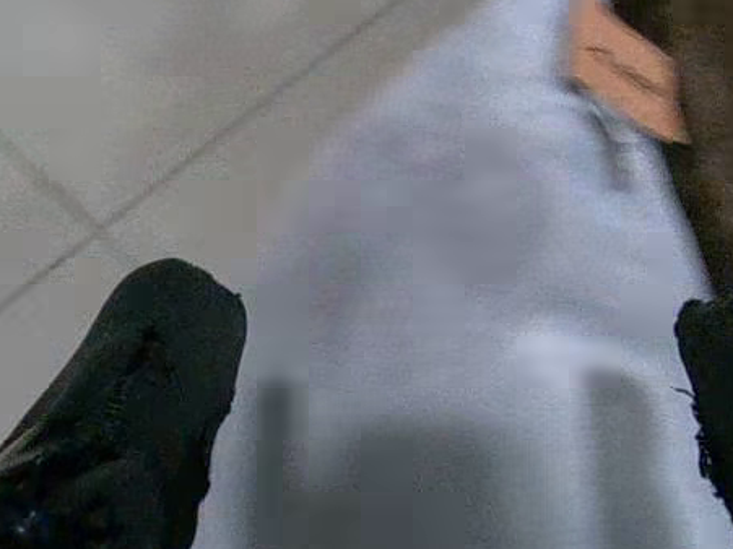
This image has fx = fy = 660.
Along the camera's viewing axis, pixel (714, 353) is 92 millimeters out.
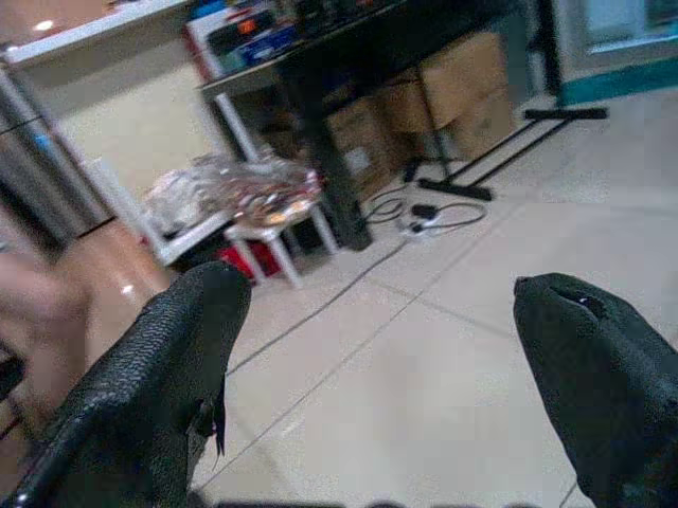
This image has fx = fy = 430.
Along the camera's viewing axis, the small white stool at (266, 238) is 1355 millimeters out.
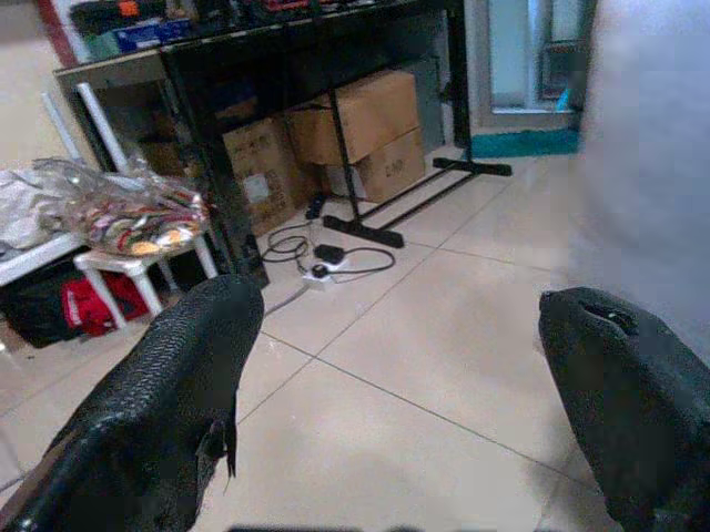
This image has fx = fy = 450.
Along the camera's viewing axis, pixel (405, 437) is 838 millimeters out.
